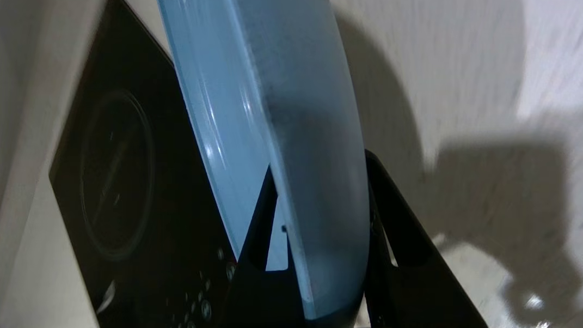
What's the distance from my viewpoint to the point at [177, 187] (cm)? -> 37.6 centimetres.
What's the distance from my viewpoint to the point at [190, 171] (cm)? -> 36.2 centimetres.
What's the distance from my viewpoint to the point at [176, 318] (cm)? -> 36.0 centimetres.
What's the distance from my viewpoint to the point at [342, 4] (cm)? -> 25.3 centimetres.
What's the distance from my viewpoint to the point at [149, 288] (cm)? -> 40.1 centimetres.
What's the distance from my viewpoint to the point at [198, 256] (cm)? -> 34.1 centimetres.
